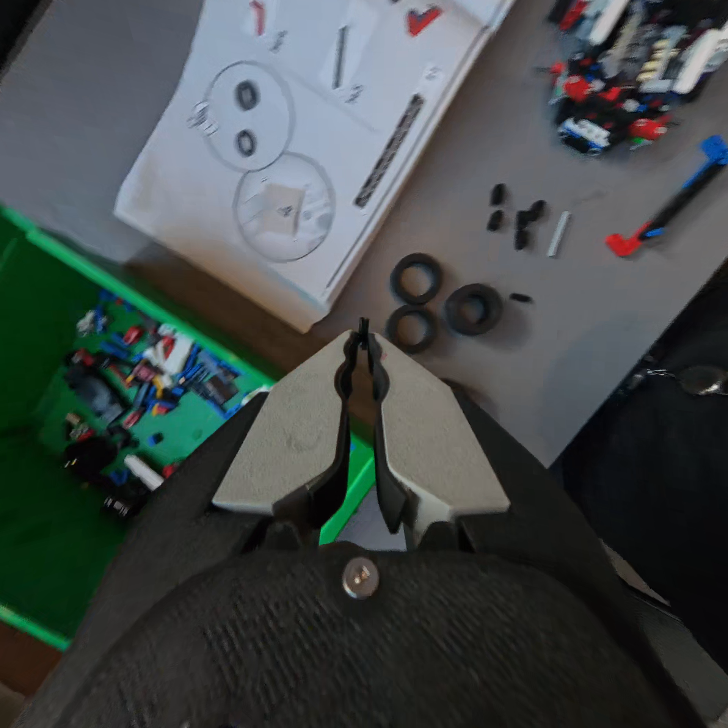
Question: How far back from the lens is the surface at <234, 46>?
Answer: 9 in.

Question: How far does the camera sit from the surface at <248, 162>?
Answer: 10 in.

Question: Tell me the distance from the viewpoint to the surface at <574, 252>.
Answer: 11 in.

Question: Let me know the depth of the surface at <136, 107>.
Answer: 10 in.

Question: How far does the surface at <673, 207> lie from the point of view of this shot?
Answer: 10 in.

